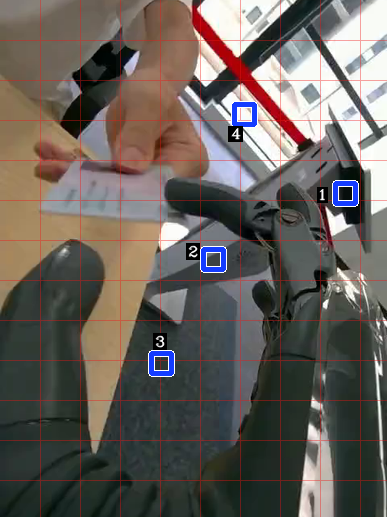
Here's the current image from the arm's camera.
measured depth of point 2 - 1.37 m
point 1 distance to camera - 1.06 m
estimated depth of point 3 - 1.46 m
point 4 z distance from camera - 3.44 m
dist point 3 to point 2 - 0.49 m
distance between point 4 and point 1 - 2.69 m
